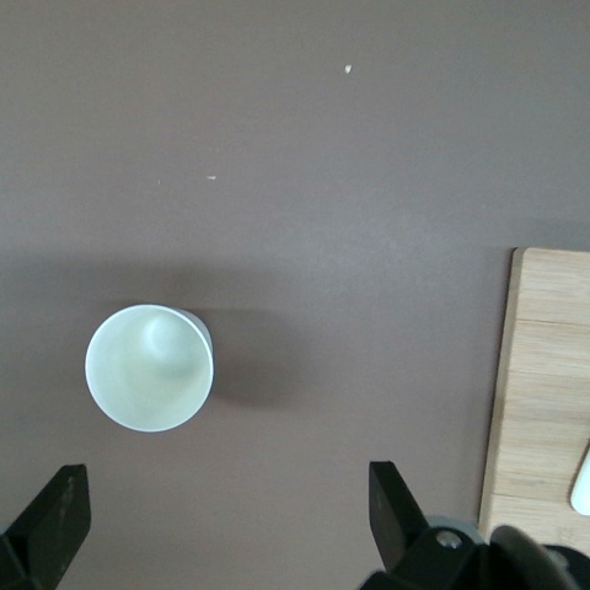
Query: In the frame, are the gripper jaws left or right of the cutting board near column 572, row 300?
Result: left
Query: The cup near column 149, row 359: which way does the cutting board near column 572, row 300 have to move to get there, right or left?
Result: left
